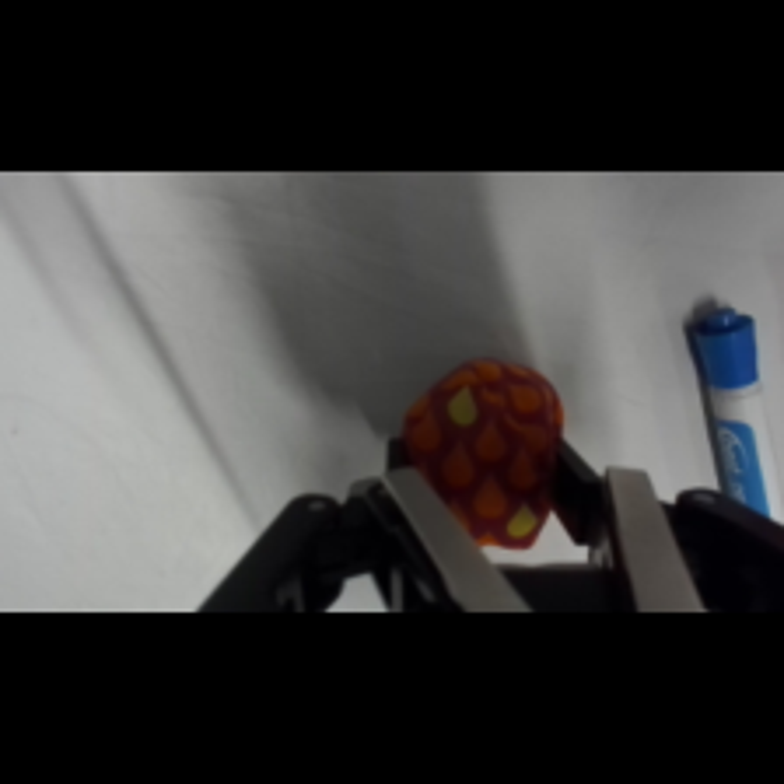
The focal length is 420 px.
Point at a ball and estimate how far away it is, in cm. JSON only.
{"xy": [488, 453], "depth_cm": 13.1}
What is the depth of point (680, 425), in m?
0.180
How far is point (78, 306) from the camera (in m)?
0.165
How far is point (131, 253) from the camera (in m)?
0.159
